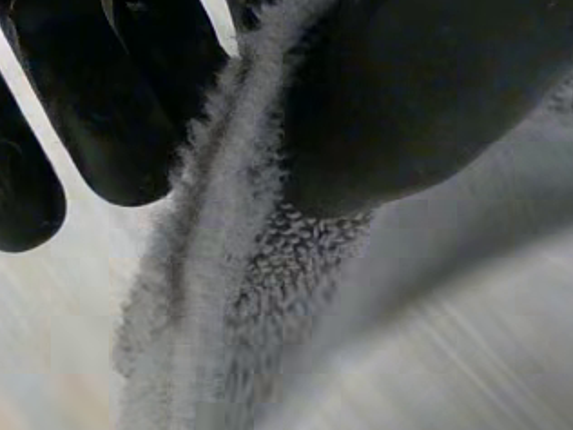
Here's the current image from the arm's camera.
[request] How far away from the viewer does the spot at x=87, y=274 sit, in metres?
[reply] 0.536 m.
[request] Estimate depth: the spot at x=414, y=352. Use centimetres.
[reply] 55.0 cm.
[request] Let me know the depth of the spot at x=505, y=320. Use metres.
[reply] 0.566 m.
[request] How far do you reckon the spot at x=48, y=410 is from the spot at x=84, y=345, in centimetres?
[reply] 5.4 cm.
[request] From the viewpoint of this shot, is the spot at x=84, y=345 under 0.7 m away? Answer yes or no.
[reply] Yes.
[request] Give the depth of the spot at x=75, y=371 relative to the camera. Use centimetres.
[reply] 51.8 cm.
